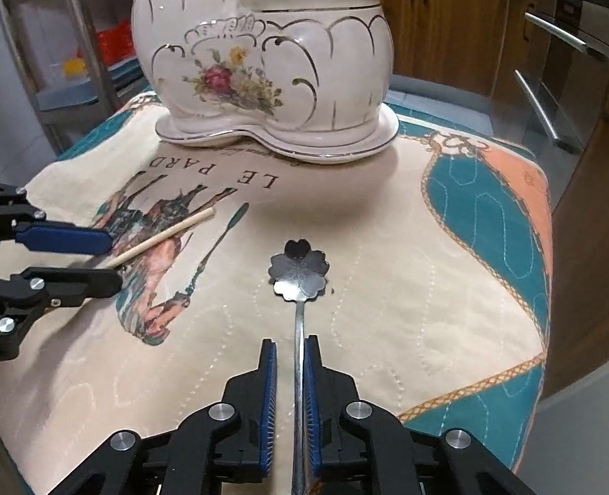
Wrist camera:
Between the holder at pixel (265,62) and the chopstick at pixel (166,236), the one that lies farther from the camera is the chopstick.
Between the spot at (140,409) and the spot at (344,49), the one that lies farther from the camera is the spot at (344,49).
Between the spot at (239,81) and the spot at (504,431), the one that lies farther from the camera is the spot at (239,81).
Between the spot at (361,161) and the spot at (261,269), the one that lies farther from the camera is the spot at (361,161).
